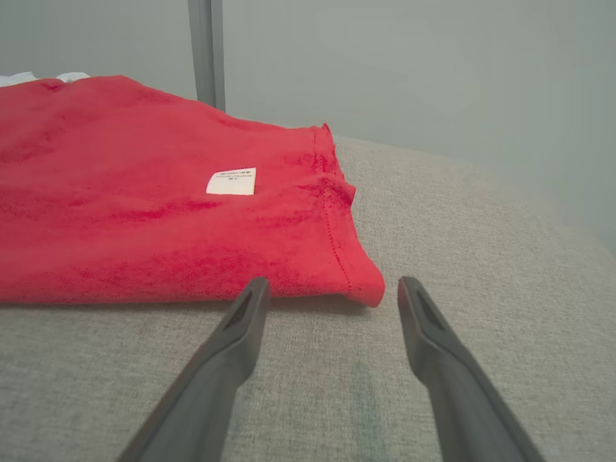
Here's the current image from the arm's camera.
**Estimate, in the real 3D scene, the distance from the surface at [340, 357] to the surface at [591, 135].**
0.691 metres

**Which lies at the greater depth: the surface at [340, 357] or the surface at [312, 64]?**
the surface at [312, 64]

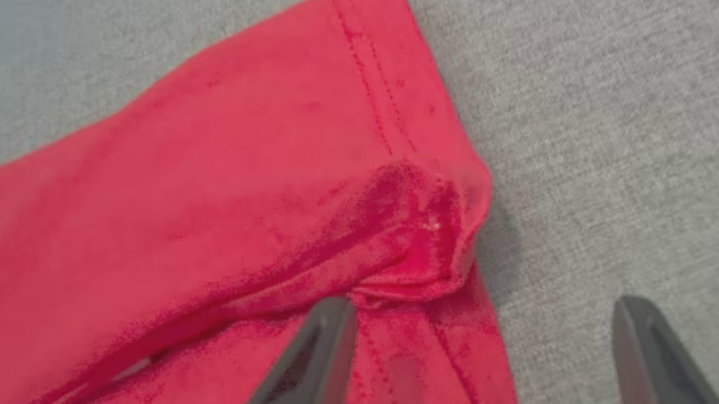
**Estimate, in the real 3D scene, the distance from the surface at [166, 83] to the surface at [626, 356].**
0.133 metres

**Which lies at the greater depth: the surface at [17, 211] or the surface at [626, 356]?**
the surface at [17, 211]

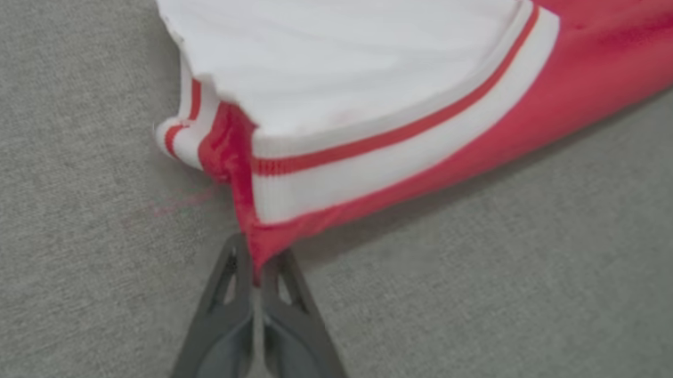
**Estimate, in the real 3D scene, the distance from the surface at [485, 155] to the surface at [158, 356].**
0.118 metres

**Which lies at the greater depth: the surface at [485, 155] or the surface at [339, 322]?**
the surface at [485, 155]

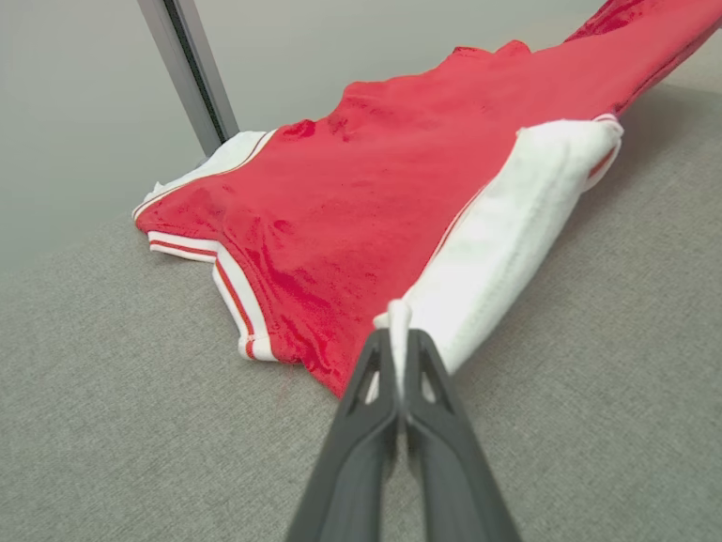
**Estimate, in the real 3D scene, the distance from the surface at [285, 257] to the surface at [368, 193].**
0.070 metres

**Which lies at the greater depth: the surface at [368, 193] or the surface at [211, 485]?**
the surface at [368, 193]

